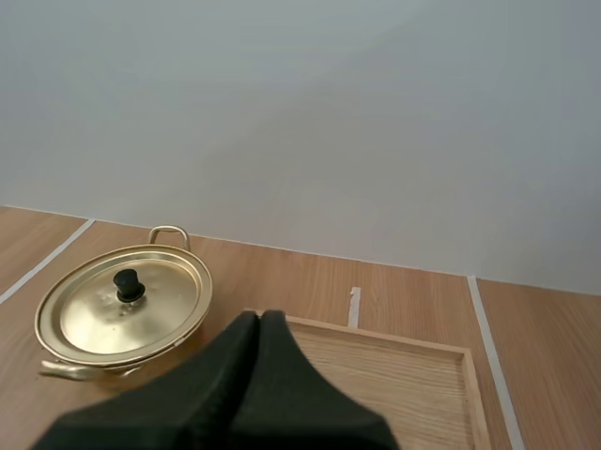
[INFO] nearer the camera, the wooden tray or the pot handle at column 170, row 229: the wooden tray
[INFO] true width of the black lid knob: 0.022 m
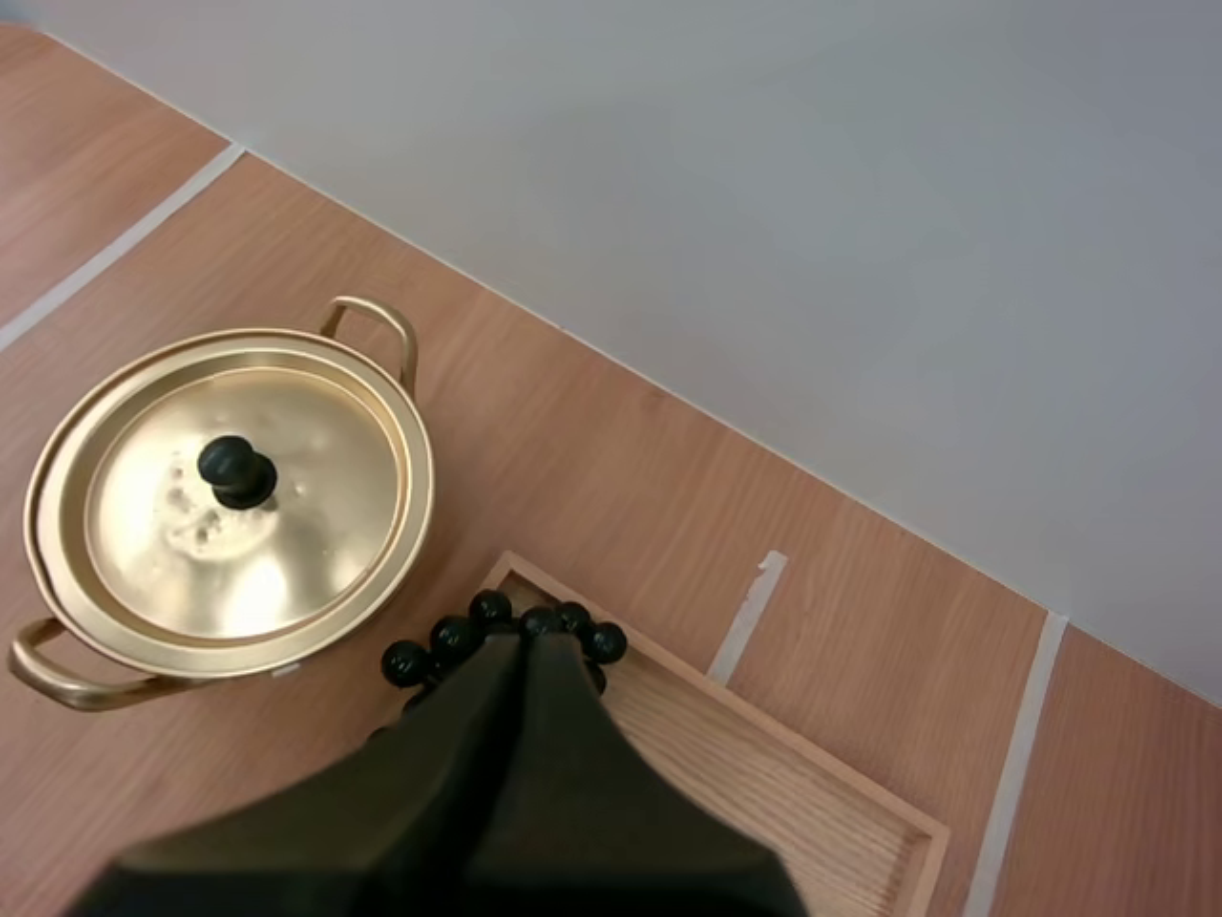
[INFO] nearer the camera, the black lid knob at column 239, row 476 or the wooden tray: the black lid knob
